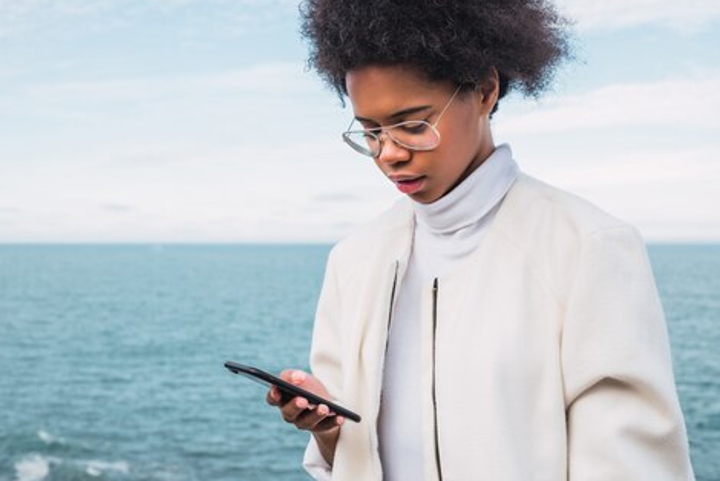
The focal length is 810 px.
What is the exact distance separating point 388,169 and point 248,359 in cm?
4551

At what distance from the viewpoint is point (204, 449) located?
2721 cm

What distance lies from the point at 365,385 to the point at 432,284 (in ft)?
1.16

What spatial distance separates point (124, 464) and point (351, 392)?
2491 cm

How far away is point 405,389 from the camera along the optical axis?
7.30 ft

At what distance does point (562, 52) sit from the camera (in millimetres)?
2316

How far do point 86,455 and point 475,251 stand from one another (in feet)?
87.2

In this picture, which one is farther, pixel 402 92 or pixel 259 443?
pixel 259 443

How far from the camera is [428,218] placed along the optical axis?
7.25ft

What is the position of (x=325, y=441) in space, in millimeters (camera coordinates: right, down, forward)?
(-102, 594, 2390)

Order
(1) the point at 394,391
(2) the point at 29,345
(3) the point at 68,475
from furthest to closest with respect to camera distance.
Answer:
(2) the point at 29,345
(3) the point at 68,475
(1) the point at 394,391

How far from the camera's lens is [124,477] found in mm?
23455

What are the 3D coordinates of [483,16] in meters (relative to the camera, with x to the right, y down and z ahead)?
(0.30, -0.55, 2.02)

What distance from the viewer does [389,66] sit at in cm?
204

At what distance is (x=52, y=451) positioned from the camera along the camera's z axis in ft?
86.9

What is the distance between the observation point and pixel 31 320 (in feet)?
209

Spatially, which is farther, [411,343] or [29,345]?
[29,345]

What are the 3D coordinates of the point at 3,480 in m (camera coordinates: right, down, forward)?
(-9.96, 6.71, 22.24)

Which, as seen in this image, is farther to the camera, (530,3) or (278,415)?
(278,415)

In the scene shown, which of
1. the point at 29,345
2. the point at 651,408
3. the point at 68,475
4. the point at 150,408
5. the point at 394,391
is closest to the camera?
the point at 651,408

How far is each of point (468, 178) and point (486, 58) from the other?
0.99ft

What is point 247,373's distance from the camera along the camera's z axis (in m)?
2.09

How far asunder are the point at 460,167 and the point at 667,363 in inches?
26.5
